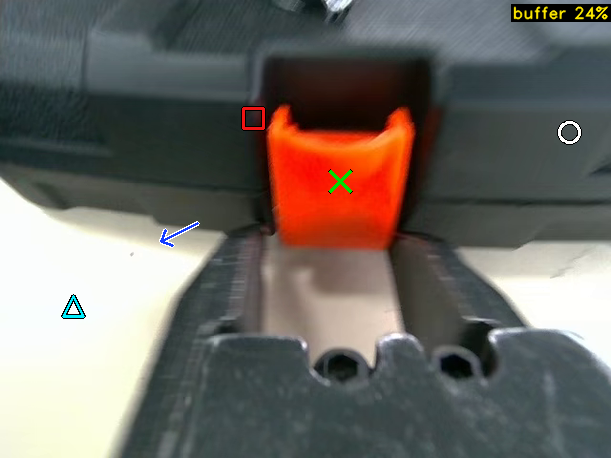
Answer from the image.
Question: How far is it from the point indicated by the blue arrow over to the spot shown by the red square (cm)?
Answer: 6.8 centimeters.

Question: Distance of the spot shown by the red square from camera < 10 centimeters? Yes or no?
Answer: Yes.

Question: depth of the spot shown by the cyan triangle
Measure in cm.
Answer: 11.4 centimeters.

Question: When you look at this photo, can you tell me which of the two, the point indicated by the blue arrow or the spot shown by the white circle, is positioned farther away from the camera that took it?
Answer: The point indicated by the blue arrow.

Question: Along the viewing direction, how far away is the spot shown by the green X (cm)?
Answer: 7.5 centimeters.

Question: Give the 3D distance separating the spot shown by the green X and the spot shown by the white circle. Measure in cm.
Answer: 4.6 centimeters.

